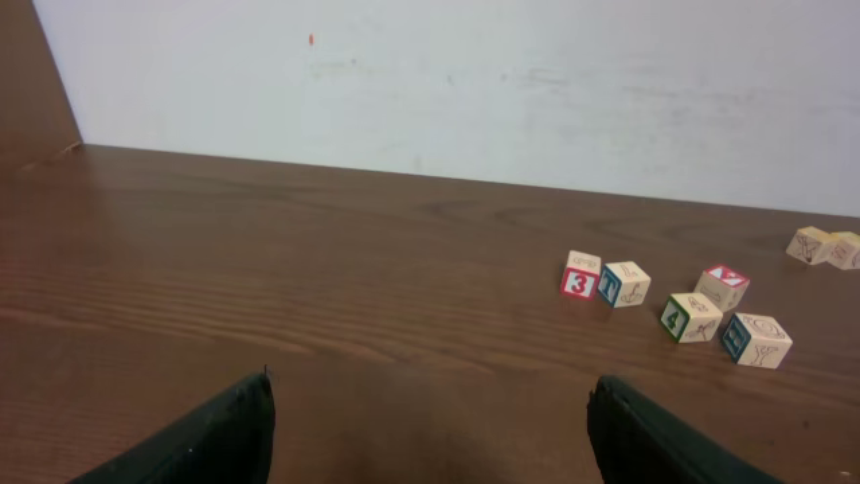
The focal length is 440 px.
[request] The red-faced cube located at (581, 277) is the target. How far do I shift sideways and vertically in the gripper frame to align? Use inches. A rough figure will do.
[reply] 5in to the right, 5in down
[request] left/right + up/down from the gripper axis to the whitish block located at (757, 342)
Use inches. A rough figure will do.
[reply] 10in to the right, 5in down
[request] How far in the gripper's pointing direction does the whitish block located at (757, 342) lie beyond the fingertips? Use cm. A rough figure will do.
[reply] 19cm
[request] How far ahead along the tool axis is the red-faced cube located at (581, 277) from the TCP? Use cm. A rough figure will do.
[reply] 27cm
